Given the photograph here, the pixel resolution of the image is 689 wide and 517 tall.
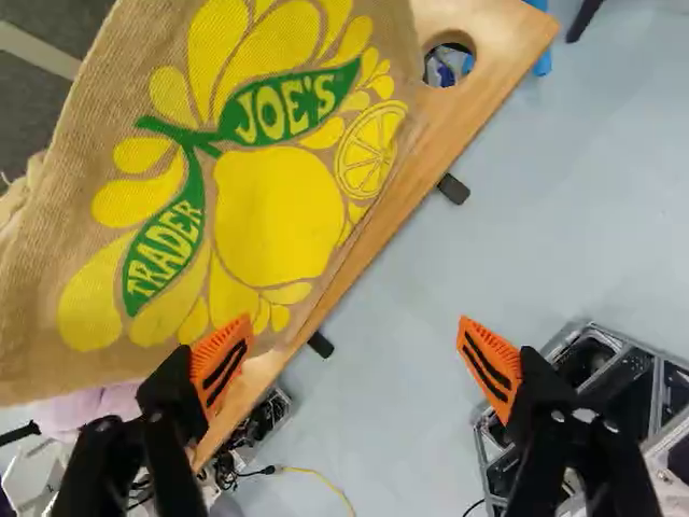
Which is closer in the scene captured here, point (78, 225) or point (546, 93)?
point (78, 225)

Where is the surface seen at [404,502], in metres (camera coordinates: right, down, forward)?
(0.213, 0.999, 1.081)

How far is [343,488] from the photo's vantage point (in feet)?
3.821

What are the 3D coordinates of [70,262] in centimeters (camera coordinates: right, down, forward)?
(-20.3, -0.4, 17.9)

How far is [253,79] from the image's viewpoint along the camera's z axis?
0.201 metres

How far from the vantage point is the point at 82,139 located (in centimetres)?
16.0

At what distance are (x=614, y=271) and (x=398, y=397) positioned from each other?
89.9 cm

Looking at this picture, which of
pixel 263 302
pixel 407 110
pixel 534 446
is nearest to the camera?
pixel 534 446

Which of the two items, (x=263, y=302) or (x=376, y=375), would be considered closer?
(x=263, y=302)

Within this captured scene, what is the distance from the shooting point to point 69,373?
180 mm

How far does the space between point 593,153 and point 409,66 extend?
0.981 metres

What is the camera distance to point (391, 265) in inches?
42.52

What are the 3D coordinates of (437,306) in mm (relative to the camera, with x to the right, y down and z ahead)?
(331, 152, 1024)

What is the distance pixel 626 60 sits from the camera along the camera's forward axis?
2.672 ft

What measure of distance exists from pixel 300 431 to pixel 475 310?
97.6 centimetres

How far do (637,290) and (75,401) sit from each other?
4.814 ft

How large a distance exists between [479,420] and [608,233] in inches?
31.27

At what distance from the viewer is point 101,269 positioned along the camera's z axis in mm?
193

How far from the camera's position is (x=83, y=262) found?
185 mm

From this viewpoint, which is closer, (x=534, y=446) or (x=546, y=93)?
(x=534, y=446)

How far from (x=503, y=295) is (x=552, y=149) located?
544 millimetres

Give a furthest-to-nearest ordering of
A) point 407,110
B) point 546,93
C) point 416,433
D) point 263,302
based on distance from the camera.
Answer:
point 416,433 → point 546,93 → point 263,302 → point 407,110

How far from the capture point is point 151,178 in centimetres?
20.2
